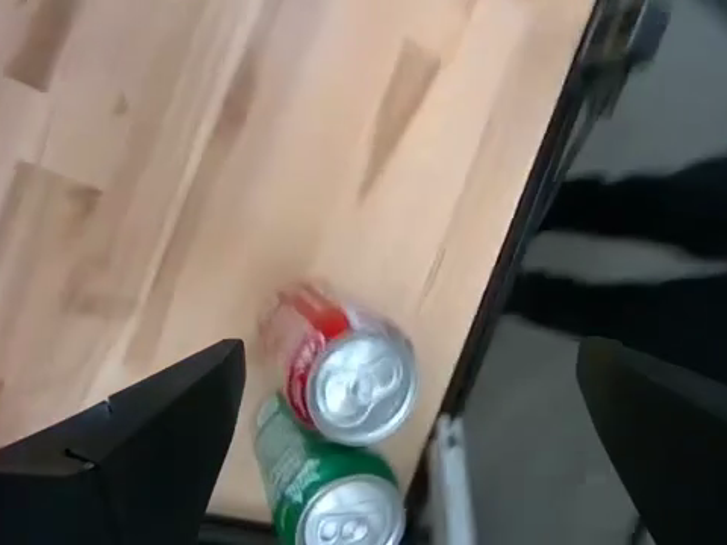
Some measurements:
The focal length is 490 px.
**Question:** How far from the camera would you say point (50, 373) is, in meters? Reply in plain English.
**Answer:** Along the camera's viewing axis, point (50, 373) is 0.281 m out.

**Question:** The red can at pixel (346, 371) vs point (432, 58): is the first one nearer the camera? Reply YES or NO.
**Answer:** YES.

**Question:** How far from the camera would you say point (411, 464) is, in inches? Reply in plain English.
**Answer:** The estimated depth of point (411, 464) from the camera is 14.7 in.

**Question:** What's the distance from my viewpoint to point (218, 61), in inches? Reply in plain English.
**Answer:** From the viewpoint of this photo, point (218, 61) is 11.6 in away.

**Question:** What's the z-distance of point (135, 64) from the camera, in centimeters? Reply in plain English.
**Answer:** The depth of point (135, 64) is 28.0 cm.

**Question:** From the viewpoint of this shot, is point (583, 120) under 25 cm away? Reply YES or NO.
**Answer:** NO.

